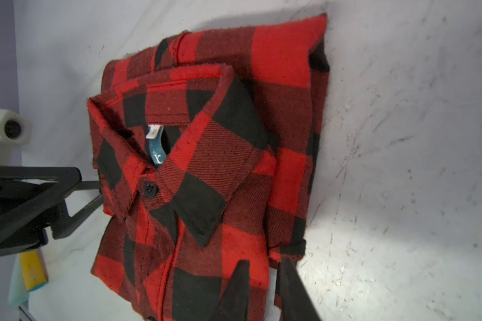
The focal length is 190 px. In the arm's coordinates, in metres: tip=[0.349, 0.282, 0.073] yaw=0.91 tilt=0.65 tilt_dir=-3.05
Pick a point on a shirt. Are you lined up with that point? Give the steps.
Shirt: pixel (215, 173)
Spot straight below the gripper: (280, 247)
Gap right in the image ~ -0.035 m
Gap up in the image ~ 0.044 m
Image right, in the arm's axes = (cos(yaw), sin(yaw)) = (cos(0.91), sin(0.91)) = (0.614, 0.790)
Image up, in the arm's axes = (-sin(yaw), cos(yaw)) = (-0.790, 0.614)
Move = gap right * image right + gap up * image up = -0.035 * (0.614, 0.790) + 0.044 * (-0.790, 0.614) = (-0.056, -0.001) m
Target = tip + move = (0.349, 0.282) + (-0.056, -0.001) = (0.293, 0.281) m
Distance to move = sqrt((-0.056)**2 + (-0.001)**2) = 0.056 m
Lined up (within 0.02 m)? 0.056 >= 0.02, so no
